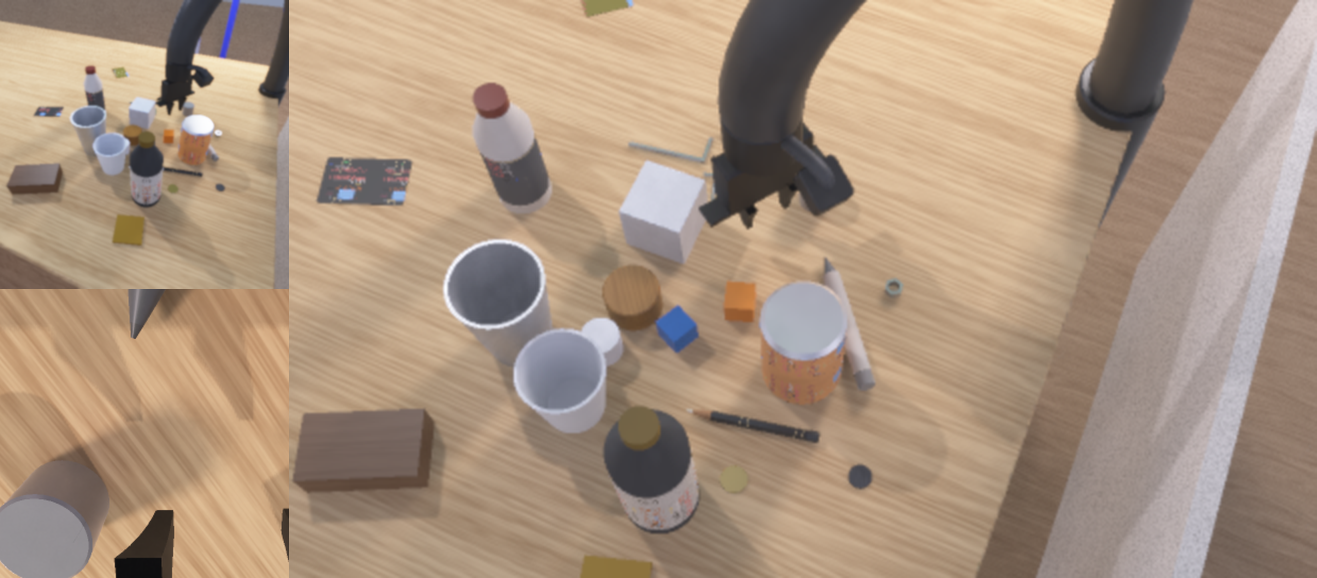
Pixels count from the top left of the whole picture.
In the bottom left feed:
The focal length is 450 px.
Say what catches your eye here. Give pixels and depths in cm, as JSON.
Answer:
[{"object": "cylinder", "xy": [51, 523], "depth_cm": 15.4}]

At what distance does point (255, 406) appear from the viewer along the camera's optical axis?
0.169 m

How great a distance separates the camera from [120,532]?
7.53 inches

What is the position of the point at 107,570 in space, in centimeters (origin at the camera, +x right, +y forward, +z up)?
(-1.6, 19.7, -6.0)

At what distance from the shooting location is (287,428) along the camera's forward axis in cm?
17.0

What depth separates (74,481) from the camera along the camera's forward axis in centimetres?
16.7

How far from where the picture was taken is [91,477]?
0.177 meters

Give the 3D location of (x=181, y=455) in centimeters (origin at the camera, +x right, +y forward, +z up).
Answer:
(1.5, 17.8, -0.9)

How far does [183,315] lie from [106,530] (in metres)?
0.094

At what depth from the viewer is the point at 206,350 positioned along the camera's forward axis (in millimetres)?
165

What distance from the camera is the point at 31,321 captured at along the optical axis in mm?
170

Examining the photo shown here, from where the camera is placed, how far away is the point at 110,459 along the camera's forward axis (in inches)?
7.16
